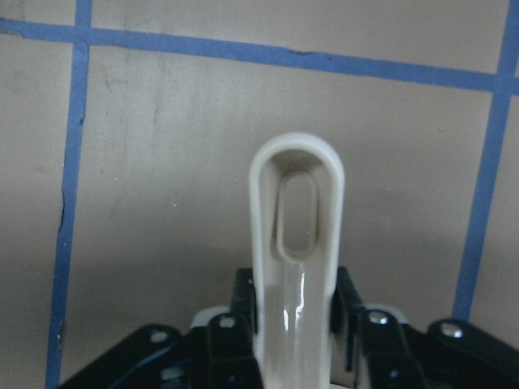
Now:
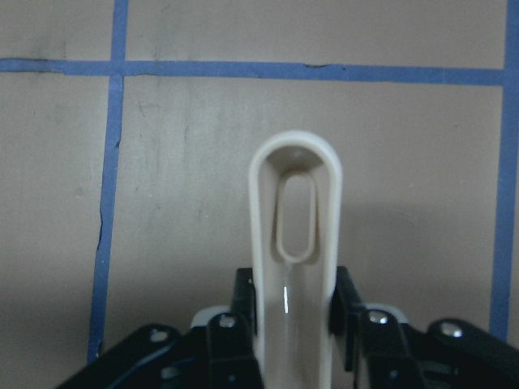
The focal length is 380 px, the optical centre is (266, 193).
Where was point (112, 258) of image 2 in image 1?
[74, 241]
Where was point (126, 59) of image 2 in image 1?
[92, 26]
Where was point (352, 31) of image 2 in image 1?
[342, 16]
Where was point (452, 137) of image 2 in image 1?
[434, 142]
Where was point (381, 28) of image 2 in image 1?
[373, 16]
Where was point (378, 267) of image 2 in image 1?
[346, 269]
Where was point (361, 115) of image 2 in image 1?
[343, 111]
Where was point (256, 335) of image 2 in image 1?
moved
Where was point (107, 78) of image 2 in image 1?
[70, 45]
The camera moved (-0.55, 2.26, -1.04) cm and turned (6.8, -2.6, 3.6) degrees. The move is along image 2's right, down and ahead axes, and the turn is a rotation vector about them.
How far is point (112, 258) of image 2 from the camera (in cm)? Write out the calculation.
Same point in image 1: (74, 241)
Lens distortion: small
Corrected for the turn = (74, 241) rotated by (-6.8, 2.6, -3.6) degrees = (96, 298)
Disparity in y = 298 - 258 = 40 px
Pixels from centre = 298 - 193 = 105 px
Depth = (focal length * move down - pixels from centre * move ahead) / disparity = (380 * 2.26 - 105 * (-1.04)) / 40 = (858.8 - (-109.2)) / 40 = 968 / 40 = 24.2 cm
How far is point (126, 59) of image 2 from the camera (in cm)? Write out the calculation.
Same point in image 1: (92, 26)
Lens distortion: small
Corrected for the turn = (92, 26) rotated by (-6.8, 2.6, -3.6) degrees = (111, 90)
Disparity in y = 90 - 59 = 31 px
Pixels from centre = 90 - 193 = -103 px
Depth = (focal length * move down - pixels from centre * move ahead) / disparity = (380 * 2.26 - (-103) * (-1.04)) / 31 = (858.8 - 107.12) / 31 = 751.68 / 31 = 24.2 cm
